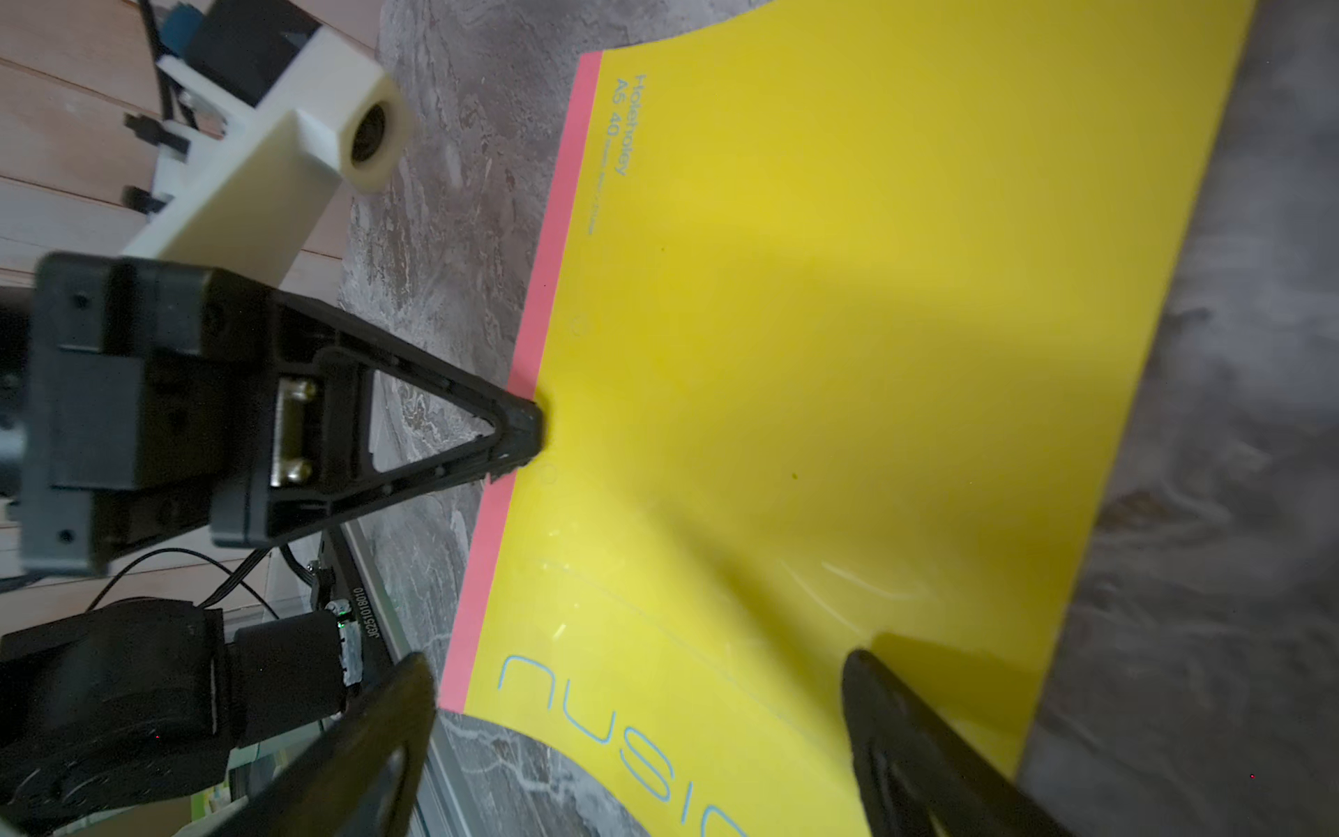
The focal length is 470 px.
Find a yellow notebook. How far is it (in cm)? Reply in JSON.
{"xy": [872, 201], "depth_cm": 9.9}
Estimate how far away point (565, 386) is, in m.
0.166
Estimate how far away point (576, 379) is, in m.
0.162
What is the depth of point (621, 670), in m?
0.147
